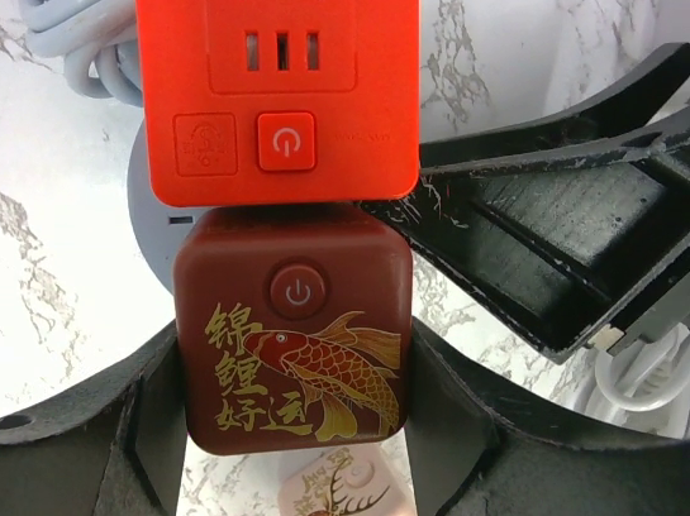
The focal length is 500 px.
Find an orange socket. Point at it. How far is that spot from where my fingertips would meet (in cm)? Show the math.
Where the fingertips would meet: pixel (299, 329), depth ≈ 14.9 cm
Orange socket: pixel (281, 63), depth ≈ 10.5 cm
Forward = object depth - fingertip depth = 10.5 - 14.9 = -4.4 cm
Right of the fingertips ≈ -0.3 cm
Down from the fingertips ≈ -6.2 cm
Straight-line distance = √(forward² + right² + down²) = √((-4.4)² + (-0.3)² + (-6.2)²) = 7.6 cm
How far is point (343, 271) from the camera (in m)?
0.114
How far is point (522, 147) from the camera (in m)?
0.188
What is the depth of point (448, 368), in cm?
10.4
